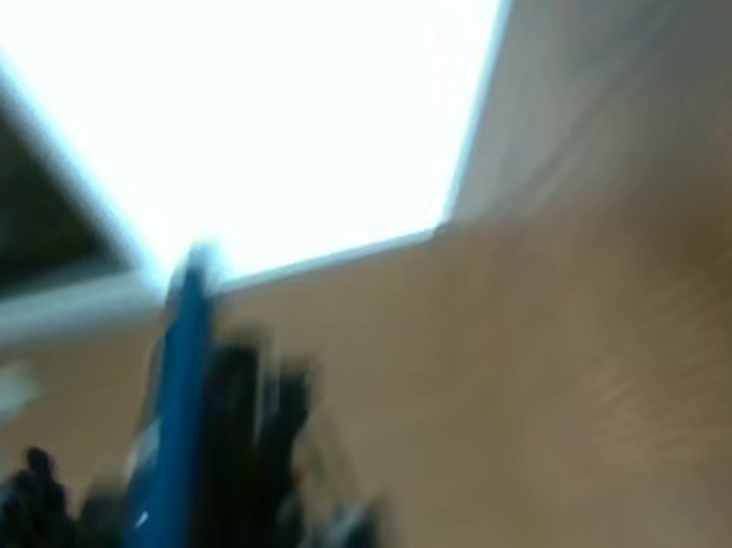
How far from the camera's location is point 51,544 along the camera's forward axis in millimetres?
100

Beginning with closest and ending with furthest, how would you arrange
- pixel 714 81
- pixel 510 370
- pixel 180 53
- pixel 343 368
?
pixel 714 81 < pixel 180 53 < pixel 510 370 < pixel 343 368

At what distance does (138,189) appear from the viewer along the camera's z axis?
67.9 cm

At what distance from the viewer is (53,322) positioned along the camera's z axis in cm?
85.6

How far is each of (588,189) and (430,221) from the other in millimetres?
444

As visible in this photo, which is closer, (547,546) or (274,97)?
(274,97)

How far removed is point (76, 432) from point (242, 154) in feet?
1.298

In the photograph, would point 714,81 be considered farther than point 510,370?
No

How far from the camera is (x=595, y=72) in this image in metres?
0.426

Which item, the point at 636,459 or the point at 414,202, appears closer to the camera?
the point at 636,459

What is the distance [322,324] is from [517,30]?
496 mm

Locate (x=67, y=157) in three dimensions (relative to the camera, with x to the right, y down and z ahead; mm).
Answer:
(-237, -94, 607)

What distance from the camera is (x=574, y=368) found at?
1.952 feet

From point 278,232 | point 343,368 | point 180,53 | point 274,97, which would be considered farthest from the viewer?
point 343,368

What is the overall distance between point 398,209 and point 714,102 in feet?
1.806

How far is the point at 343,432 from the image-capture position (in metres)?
0.887

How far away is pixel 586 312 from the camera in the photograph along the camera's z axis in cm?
54.3

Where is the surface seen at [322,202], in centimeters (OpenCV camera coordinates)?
(-4.5, -7.6, 79.5)

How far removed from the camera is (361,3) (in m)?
0.507

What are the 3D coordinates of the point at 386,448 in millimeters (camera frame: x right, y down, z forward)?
(26, 202, 880)

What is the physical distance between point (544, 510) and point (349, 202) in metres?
0.390

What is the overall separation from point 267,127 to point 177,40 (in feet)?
0.458

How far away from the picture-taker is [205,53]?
1.711ft
